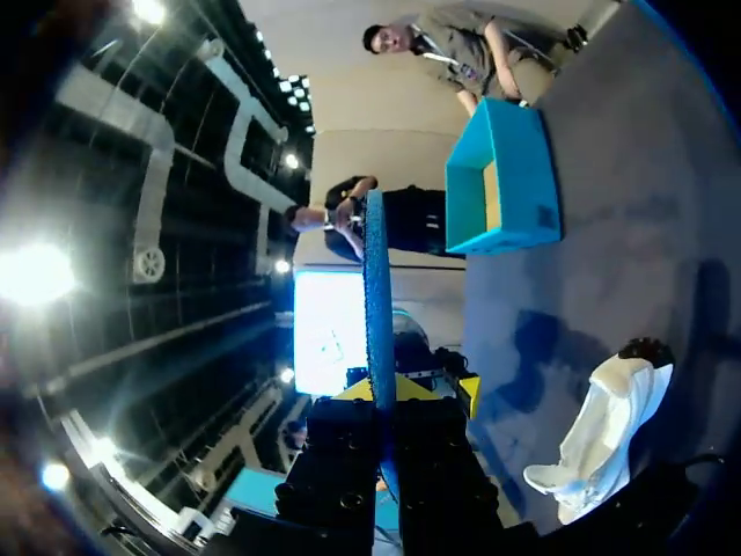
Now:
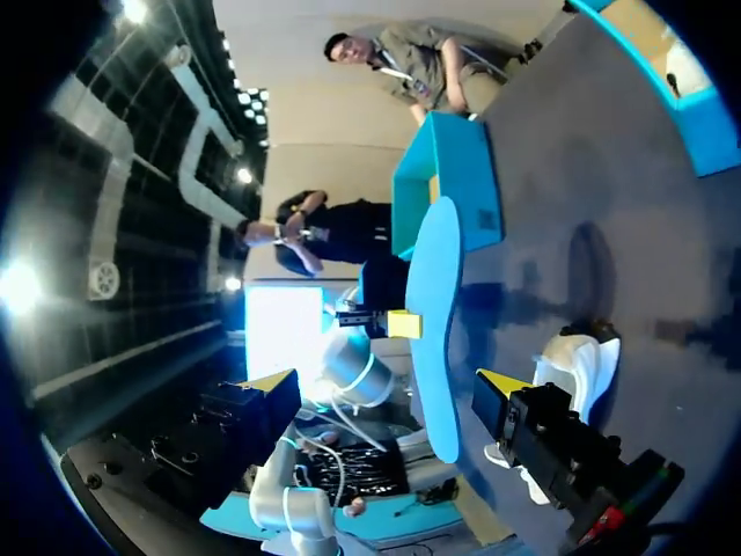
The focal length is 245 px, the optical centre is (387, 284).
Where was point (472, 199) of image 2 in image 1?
[531, 194]
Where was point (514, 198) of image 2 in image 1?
[575, 195]
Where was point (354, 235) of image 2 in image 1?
[405, 223]
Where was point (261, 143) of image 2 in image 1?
[307, 128]
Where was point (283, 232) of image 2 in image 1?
[332, 218]
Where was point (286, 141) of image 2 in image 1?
[332, 128]
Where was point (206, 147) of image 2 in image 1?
[250, 135]
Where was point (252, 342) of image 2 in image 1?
[301, 324]
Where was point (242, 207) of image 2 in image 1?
[291, 192]
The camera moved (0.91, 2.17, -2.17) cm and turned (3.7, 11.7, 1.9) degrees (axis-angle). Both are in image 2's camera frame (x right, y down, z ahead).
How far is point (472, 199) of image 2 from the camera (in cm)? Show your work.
In image 1: (531, 194)
Lens distortion: too large to triangulate
Depth: about 44.3 cm
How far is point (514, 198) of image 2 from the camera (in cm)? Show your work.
In image 1: (575, 195)
Lens distortion: too large to triangulate
Depth: about 40.8 cm
